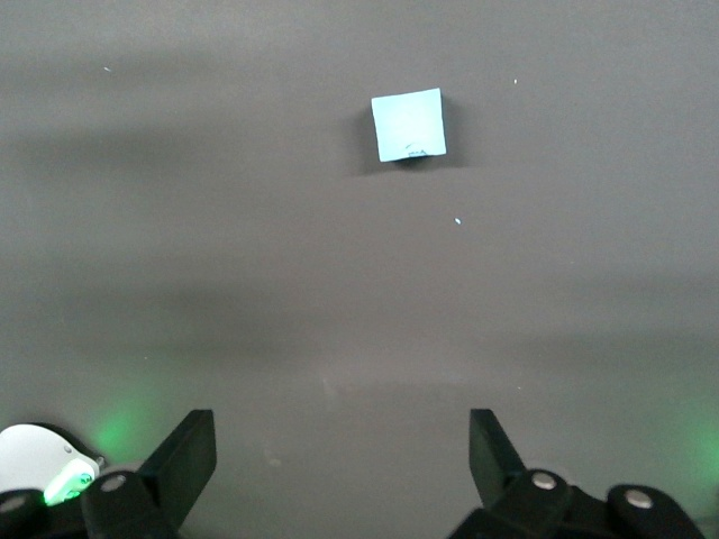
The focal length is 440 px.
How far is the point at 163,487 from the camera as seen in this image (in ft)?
0.381

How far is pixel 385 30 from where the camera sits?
0.422 meters

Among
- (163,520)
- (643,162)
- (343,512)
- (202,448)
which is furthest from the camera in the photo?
(343,512)

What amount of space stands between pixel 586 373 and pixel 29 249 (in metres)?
0.694

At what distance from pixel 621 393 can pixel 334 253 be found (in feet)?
1.262

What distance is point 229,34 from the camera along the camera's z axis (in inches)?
17.10

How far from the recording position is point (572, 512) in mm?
97

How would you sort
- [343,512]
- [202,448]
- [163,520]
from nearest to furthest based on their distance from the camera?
1. [163,520]
2. [202,448]
3. [343,512]

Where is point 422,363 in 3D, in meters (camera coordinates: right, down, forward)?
(0.074, 0.113, 0.532)

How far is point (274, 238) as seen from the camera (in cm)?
49.9

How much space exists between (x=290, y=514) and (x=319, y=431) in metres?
0.158

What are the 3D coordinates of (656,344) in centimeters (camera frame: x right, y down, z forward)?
(33.9, 8.4, 49.6)

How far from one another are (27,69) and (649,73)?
0.637 metres

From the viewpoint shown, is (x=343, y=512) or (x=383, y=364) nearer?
(x=383, y=364)

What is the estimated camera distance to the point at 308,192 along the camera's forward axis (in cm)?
47.8

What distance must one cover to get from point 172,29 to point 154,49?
2.9 cm

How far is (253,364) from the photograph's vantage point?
554 millimetres

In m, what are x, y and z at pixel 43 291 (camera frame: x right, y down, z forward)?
(-0.406, 0.026, 0.548)

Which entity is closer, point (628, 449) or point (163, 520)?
point (163, 520)

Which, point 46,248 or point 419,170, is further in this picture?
point 46,248

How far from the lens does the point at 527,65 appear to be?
1.378ft

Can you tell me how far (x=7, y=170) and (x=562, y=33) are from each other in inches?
24.36

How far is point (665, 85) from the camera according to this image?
0.414m
